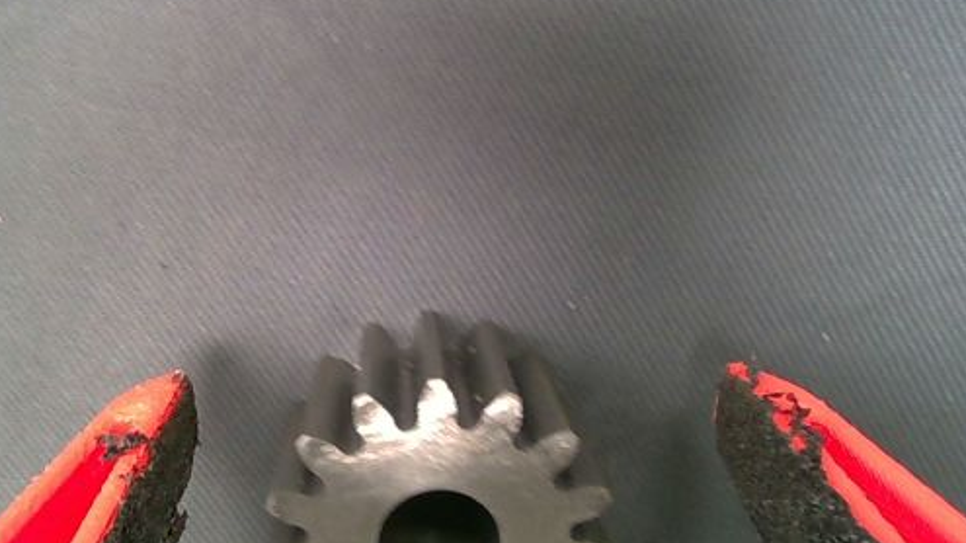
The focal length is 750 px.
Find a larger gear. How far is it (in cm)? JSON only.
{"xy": [445, 528], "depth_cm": 9.9}
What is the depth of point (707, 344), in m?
0.111
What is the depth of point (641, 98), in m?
0.104
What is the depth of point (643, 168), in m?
0.106
